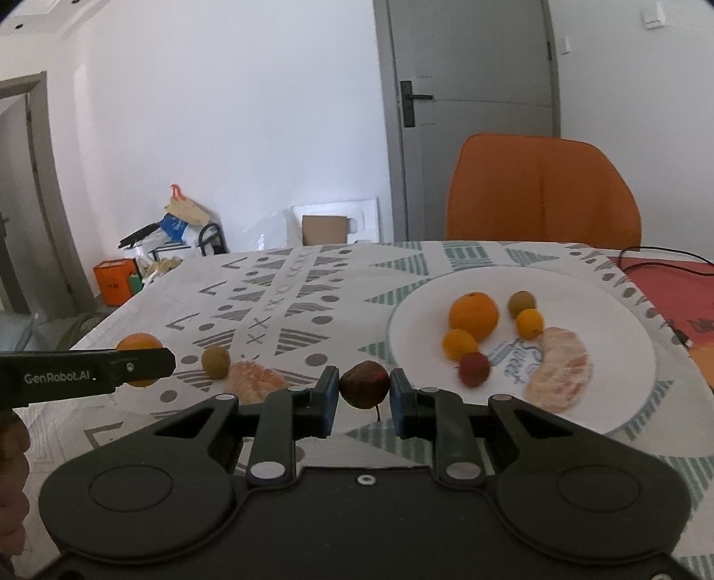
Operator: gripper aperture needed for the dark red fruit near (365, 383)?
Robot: ~1.9 centimeters
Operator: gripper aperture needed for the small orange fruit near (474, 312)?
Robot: ~4.0 centimeters
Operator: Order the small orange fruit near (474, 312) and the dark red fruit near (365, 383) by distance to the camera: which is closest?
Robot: the dark red fruit
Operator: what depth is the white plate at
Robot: ~20.0 centimeters
